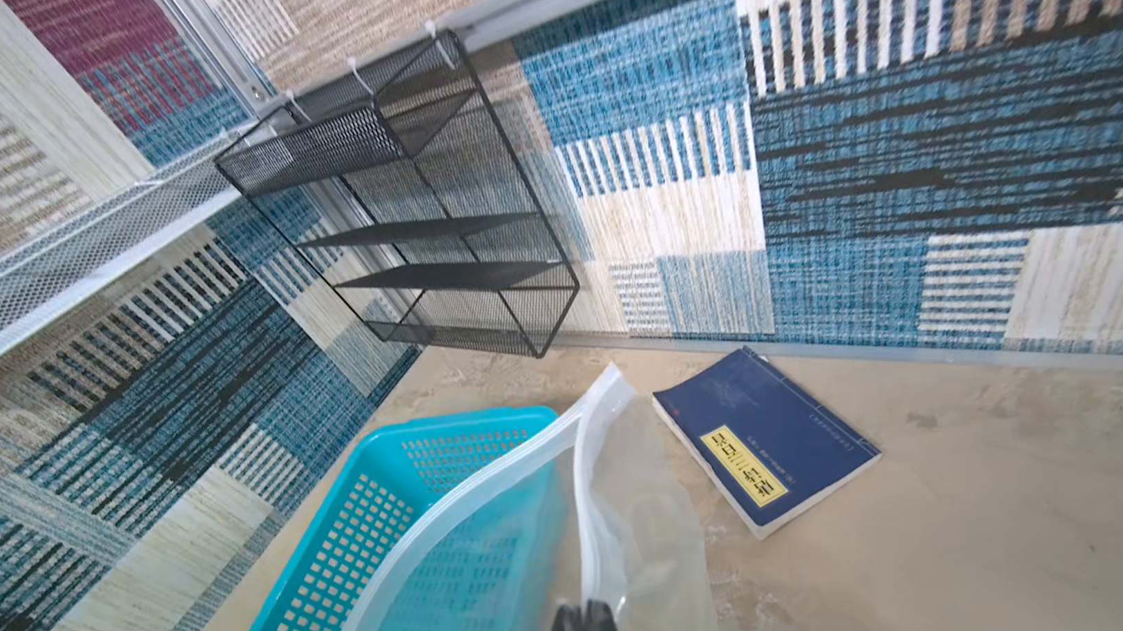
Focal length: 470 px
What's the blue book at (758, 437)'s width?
About 18.1 centimeters.
